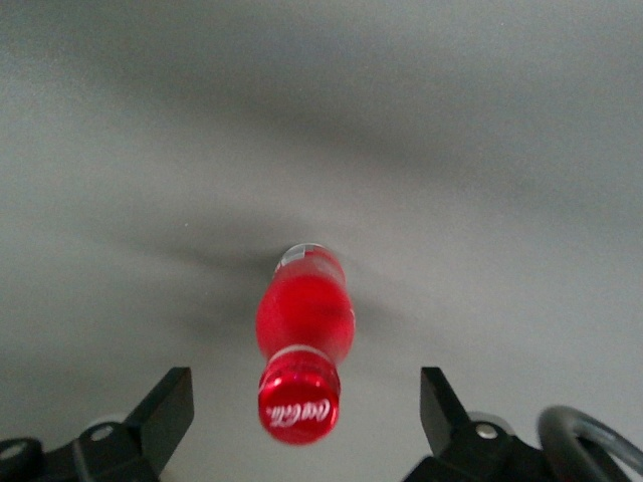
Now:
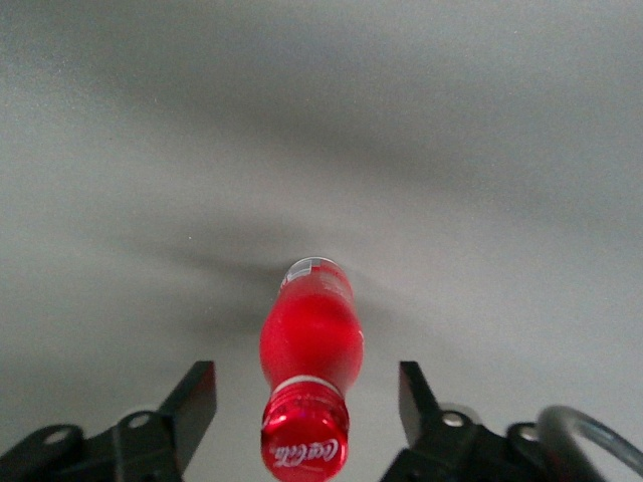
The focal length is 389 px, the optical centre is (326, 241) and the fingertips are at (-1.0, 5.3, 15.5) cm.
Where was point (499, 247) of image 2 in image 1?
[487, 233]
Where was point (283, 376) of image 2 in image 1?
[278, 346]
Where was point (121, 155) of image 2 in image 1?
[117, 143]
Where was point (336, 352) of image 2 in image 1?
[328, 327]
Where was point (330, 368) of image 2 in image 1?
[322, 339]
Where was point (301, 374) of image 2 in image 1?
[295, 344]
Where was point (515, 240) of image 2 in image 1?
[502, 226]
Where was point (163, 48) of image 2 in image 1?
[158, 38]
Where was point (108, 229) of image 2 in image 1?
[104, 217]
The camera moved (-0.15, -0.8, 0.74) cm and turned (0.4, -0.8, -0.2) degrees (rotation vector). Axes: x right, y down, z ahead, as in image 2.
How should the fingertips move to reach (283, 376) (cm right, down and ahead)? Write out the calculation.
Same point in image 1: (278, 346)
Lens distortion: small
Corrected for the turn = (278, 346) rotated by (-0.4, 0.8, 0.2) degrees = (283, 349)
Shift in y = 349 − 376 = -27 px
Pixels from centre = 349 − 241 = 108 px
Depth = (focal length × move down − pixels from centre × move ahead) ÷ shift = (389 × (-0.8) − 108 × 0.74) ÷ (-27) = (-311.2 − 79.92) ÷ (-27) = -391.12 ÷ (-27) = 14.5 cm
Right of the camera = (x − centre x) × depth ÷ focal length = (283 − 326) × 14.5 ÷ 389 = -1.6 cm
Down from the camera = (y − centre y) × depth ÷ focal length = (376 − 241) × 14.5 ÷ 389 = 5.0 cm
From the fingertips = (right, down, depth) − fingertips = (-1.6, 5.0, 14.5) − (-1.0, 5.3, 15.5) = (-0.6, -0.3, -1.0) cm
Between the fingers? yes
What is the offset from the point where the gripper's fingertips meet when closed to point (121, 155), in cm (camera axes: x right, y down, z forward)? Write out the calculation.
Same point in image 1: (117, 143)
Lens distortion: small
Corrected for the turn = (117, 143) rotated by (-0.4, 0.8, 0.2) degrees = (125, 146)
Shift in y = 146 − 155 = -9 px, too small to triangulate
Depth ≈ 27.2 cm
Right of the camera ≈ -14.5 cm
Down from the camera ≈ -6.1 cm
From the fingertips = (right, down, depth) − fingertips = (-14.5, -6.1, 27.2) − (-1.0, 5.3, 15.5) = (-13.5, -11.4, 11.7) cm
Between the fingers? no
